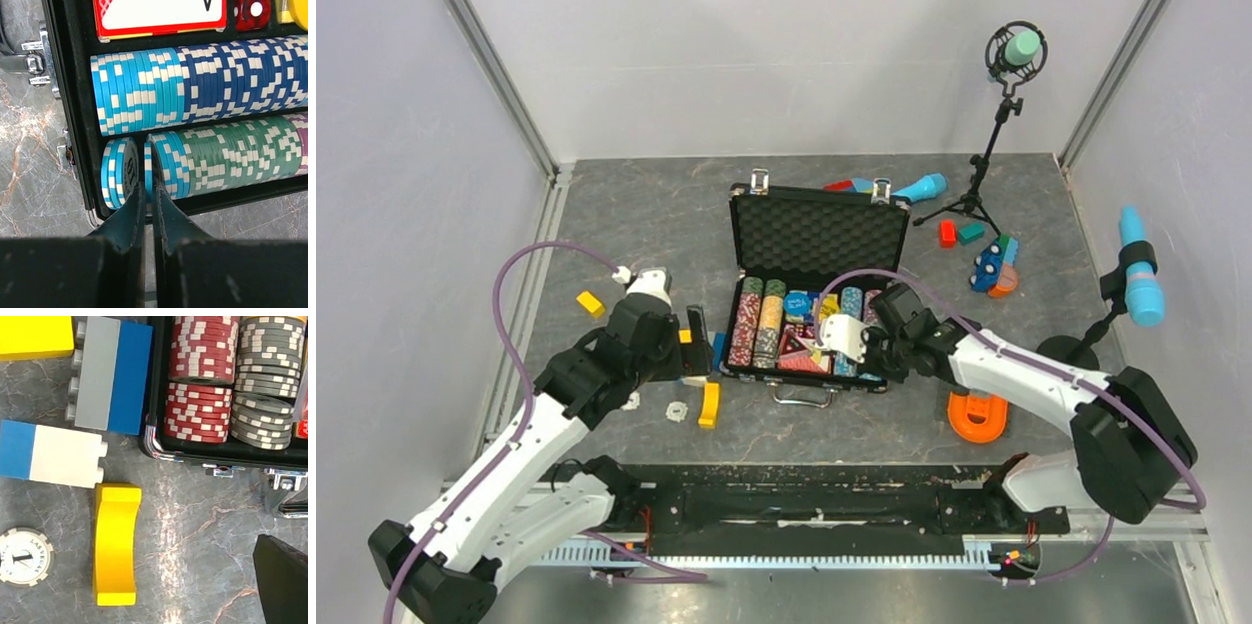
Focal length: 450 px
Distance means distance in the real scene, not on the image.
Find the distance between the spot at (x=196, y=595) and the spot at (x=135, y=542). My estimate is 0.061 meters.
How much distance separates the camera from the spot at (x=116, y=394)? The spot at (x=116, y=394) sits about 0.260 meters away.
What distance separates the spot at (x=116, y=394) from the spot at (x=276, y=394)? 0.095 meters or so.
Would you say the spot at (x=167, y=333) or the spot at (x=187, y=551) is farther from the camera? Probably the spot at (x=187, y=551).
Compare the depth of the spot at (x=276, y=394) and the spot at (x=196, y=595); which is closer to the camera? Should be the spot at (x=276, y=394).
